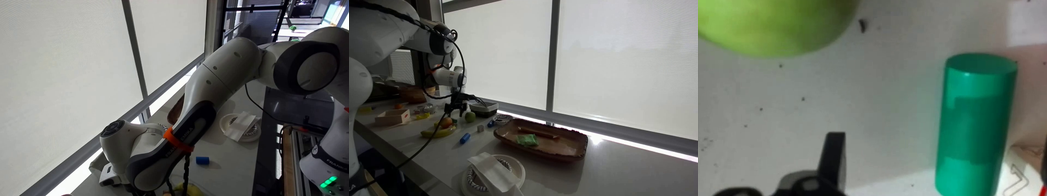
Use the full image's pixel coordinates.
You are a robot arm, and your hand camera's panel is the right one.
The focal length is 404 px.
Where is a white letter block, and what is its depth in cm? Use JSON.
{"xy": [1017, 188], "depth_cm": 19.4}
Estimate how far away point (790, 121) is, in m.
0.176
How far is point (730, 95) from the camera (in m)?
0.167
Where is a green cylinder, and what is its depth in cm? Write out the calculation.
Position in the image: (974, 130)
Opposite edges: (939, 123), (1007, 133)
Size in the image = sqrt((1007 - 939)^2 + (133 - 123)^2) = 69 px
True size ≈ 2.8 cm
Distance = focal length * true size / size in the image = 404 * 2.8 / 69 = 16.4 cm
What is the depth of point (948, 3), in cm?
16.6
